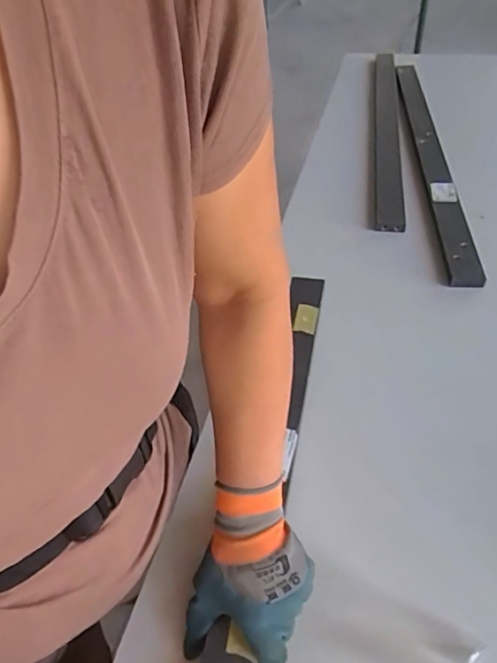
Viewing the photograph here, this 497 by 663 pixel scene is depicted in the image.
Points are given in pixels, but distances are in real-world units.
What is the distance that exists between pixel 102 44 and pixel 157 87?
0.028 meters

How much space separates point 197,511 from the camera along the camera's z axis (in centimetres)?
60.6

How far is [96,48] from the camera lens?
0.624ft

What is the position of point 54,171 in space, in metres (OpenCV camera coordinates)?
(-0.075, -0.062, 0.196)

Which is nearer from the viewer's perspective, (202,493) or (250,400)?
(250,400)

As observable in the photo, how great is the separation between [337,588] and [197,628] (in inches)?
5.86

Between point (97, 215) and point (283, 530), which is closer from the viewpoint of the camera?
point (97, 215)

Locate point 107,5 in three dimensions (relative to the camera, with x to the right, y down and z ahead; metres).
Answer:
(-0.052, -0.120, 0.186)

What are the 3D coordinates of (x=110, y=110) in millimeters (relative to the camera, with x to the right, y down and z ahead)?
(-55, -89, 204)

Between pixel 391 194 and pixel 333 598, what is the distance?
76.0 cm

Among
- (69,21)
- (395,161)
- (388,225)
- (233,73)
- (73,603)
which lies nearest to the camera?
(69,21)

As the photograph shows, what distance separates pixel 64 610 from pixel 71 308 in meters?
0.267

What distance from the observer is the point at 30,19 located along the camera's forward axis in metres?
0.172

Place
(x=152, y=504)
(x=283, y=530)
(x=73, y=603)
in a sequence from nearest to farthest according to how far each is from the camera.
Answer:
(x=73, y=603), (x=152, y=504), (x=283, y=530)

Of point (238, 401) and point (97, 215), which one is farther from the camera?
point (238, 401)

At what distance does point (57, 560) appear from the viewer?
36.0 cm

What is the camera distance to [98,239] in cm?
21.8

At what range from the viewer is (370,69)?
1.504m

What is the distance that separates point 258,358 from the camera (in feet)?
1.393

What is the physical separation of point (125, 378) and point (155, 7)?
0.536 feet

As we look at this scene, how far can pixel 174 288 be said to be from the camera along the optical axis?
0.873 ft

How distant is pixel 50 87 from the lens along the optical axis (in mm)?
184

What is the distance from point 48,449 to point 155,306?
86mm
